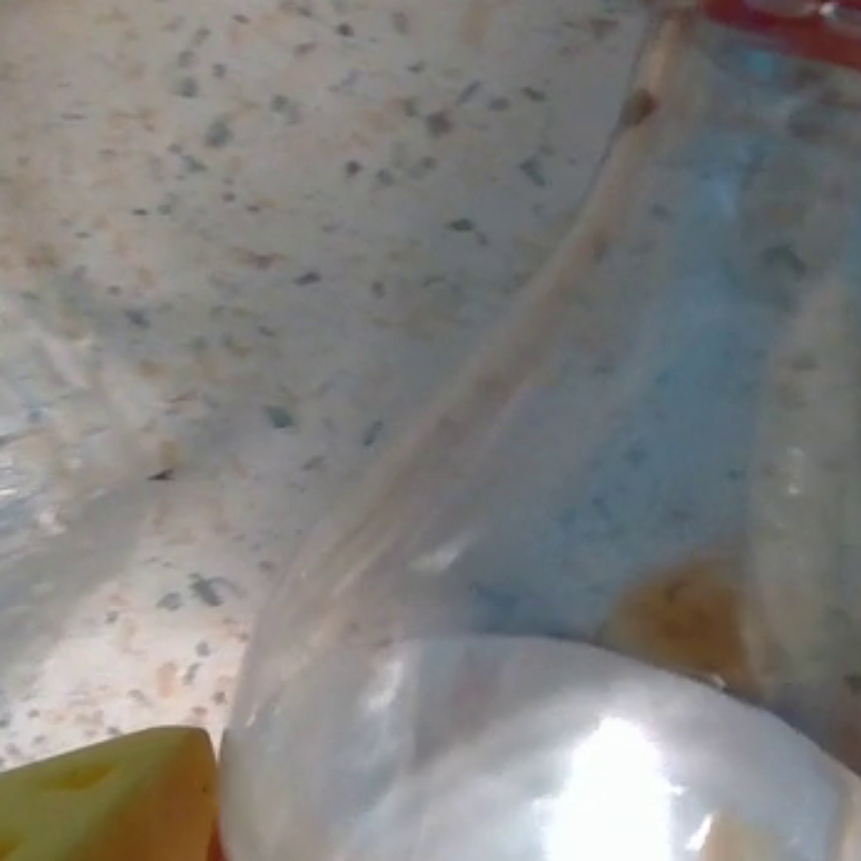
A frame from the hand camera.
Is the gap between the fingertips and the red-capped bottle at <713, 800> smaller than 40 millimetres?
yes
